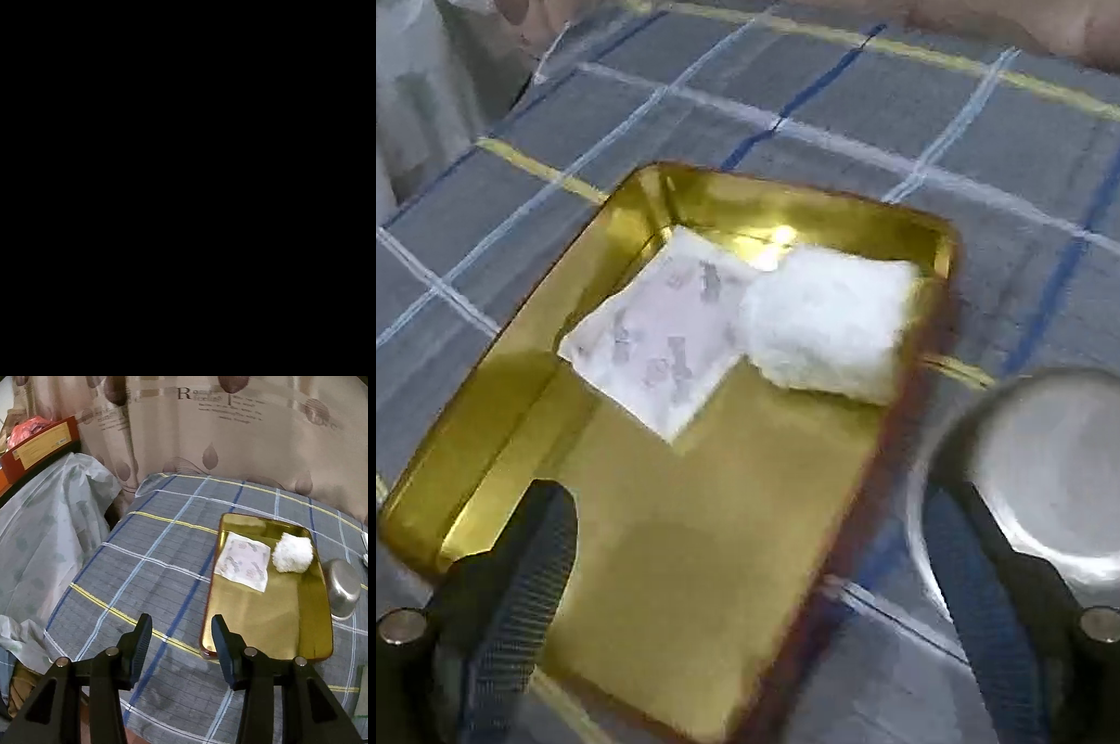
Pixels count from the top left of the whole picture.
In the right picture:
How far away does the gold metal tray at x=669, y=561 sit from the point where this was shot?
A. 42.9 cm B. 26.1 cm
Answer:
B
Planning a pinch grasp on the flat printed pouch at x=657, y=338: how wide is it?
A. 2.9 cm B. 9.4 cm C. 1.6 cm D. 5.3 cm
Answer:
B
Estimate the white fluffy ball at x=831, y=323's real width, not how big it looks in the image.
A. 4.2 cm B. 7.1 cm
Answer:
B
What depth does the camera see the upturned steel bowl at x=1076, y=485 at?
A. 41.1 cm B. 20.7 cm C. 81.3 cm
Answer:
B
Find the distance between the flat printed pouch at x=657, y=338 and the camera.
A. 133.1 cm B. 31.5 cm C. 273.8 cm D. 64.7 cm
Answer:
B
